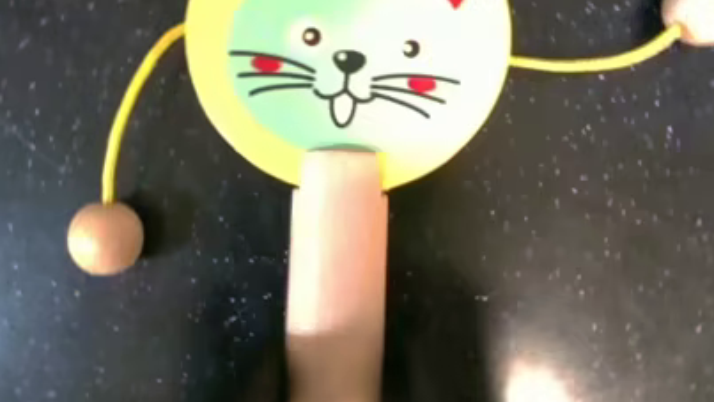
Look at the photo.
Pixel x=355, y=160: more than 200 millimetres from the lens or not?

no

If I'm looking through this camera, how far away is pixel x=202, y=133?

98 millimetres

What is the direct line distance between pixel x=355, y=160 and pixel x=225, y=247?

30 millimetres

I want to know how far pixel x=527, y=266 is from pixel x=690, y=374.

34 millimetres

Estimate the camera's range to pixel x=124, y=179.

98 millimetres

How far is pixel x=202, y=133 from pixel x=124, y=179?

16 millimetres

